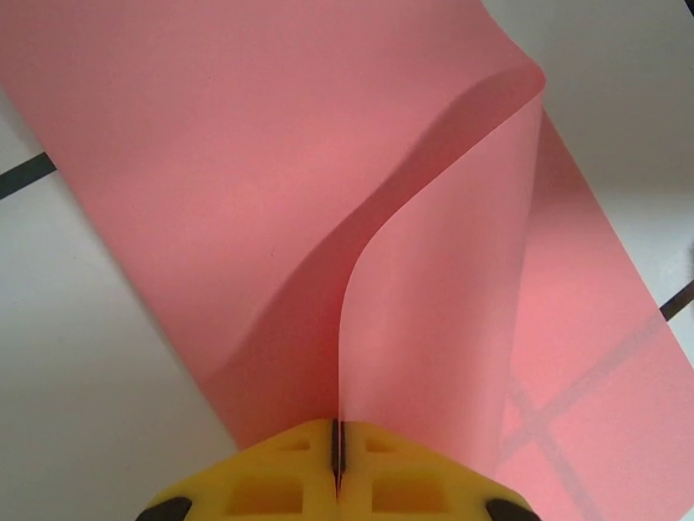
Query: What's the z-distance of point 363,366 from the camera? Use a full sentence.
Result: The range from the camera to point 363,366 is 9.7 centimeters.
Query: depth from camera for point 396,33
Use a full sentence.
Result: Point 396,33 is at a depth of 10.6 centimeters.
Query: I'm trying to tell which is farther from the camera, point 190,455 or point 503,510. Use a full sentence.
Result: Comparing point 503,510 and point 190,455, the more distant object is point 190,455.
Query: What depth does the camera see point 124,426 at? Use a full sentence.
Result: Relative to the camera, point 124,426 sits at a depth of 8.6 centimeters.
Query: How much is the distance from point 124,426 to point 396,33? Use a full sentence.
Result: The vector from point 124,426 to point 396,33 has a length of 9.9 centimeters.
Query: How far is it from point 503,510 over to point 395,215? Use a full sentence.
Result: Point 503,510 and point 395,215 sit about 6.0 centimeters from each other.
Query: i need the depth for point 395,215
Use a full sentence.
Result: The depth of point 395,215 is 10.2 centimeters.
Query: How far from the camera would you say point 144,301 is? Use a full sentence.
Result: The camera is separated from point 144,301 by 8.9 centimeters.
